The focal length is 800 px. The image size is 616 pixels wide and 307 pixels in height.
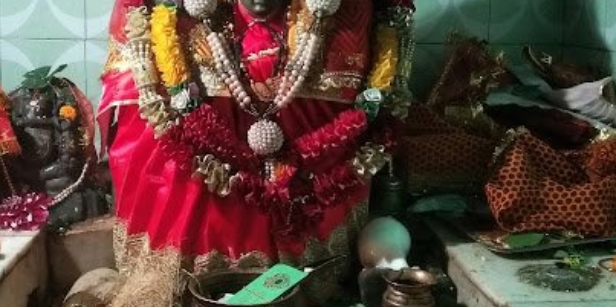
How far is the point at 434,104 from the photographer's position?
3.39 m

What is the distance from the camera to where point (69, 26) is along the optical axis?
11.9 feet

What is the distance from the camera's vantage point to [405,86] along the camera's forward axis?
2886mm

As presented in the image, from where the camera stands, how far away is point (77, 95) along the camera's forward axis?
10.5ft

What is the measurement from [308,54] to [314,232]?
63 cm

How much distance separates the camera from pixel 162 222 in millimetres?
2699

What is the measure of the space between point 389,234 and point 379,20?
78 cm

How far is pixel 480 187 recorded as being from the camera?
3.15 meters

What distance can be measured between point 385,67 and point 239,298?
958mm

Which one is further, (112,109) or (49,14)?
(49,14)

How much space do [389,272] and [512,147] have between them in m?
0.68

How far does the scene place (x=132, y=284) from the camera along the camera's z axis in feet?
8.49

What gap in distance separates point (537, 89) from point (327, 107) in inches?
42.4

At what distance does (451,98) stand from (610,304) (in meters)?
1.24

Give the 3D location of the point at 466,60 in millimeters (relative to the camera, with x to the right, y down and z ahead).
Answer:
(678, -400, 3433)

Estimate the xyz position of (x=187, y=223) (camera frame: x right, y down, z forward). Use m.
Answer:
(-0.41, 0.24, 2.67)

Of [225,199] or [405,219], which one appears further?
[405,219]

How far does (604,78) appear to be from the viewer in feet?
11.1

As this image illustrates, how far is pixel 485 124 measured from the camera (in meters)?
3.20

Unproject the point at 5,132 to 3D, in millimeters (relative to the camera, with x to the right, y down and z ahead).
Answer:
(-1162, -81, 2996)

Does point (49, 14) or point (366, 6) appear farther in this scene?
point (49, 14)
